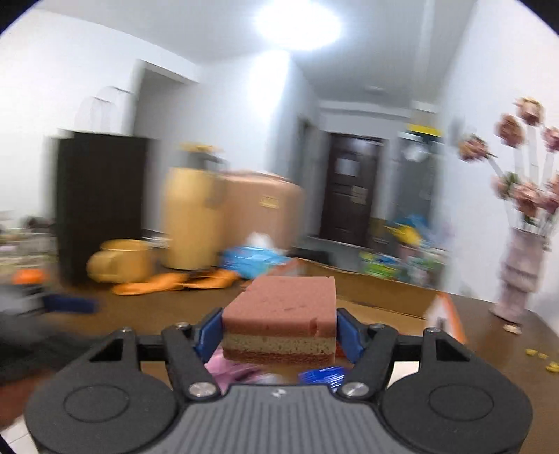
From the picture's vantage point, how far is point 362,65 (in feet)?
8.463

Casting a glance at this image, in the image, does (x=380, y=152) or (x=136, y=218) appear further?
(x=380, y=152)

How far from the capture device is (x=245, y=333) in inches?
4.75

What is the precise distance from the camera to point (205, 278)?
0.564 meters

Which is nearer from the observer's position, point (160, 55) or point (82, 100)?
point (82, 100)

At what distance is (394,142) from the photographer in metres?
4.123

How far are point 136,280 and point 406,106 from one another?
463.4 cm

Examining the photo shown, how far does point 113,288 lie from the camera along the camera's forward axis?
17.94 inches

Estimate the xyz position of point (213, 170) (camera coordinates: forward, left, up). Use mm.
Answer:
(616, 166, 206)

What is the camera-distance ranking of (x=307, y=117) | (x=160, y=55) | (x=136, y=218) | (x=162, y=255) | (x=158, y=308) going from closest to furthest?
(x=158, y=308), (x=136, y=218), (x=162, y=255), (x=160, y=55), (x=307, y=117)

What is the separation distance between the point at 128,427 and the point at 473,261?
5.616ft

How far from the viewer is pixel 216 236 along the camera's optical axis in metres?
0.664

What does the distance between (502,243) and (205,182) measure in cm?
128.6

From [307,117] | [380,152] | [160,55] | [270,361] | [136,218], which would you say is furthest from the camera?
[380,152]

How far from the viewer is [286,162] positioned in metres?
3.366

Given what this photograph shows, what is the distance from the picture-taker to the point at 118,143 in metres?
0.466

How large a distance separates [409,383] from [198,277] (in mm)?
555

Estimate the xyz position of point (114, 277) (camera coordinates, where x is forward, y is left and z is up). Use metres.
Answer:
(0.472, 0.352, -0.053)

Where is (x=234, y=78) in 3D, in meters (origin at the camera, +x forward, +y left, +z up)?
(2.799, 0.588, 2.263)

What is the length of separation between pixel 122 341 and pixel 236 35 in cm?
329.9

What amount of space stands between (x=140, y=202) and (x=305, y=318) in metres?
0.597

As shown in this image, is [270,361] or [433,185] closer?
[270,361]

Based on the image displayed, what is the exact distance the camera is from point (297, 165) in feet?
12.435
